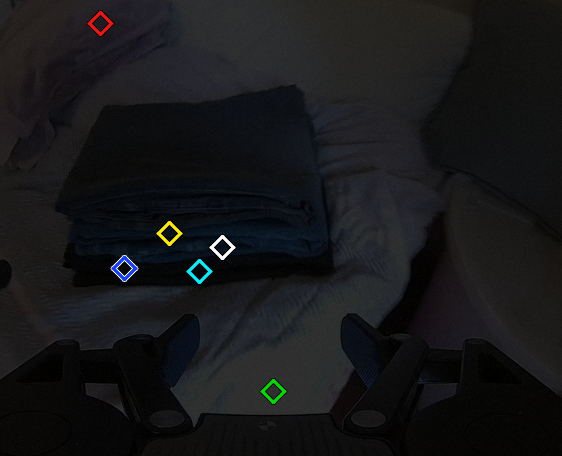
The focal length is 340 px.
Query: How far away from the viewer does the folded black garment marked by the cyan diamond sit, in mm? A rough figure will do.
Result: 395 mm, roughly.
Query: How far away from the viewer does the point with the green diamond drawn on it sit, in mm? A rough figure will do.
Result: It's about 352 mm away.
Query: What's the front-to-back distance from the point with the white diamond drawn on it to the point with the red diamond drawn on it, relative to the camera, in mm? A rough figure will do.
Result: Around 211 mm, I think.
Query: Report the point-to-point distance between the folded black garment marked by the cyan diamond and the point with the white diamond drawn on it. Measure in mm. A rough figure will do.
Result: Estimated: 41 mm.
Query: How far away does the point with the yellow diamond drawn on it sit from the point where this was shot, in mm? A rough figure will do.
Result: Roughly 409 mm.
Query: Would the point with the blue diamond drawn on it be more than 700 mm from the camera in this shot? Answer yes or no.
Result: no
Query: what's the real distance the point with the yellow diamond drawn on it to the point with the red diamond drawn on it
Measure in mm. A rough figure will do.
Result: About 616 mm, straight-line.
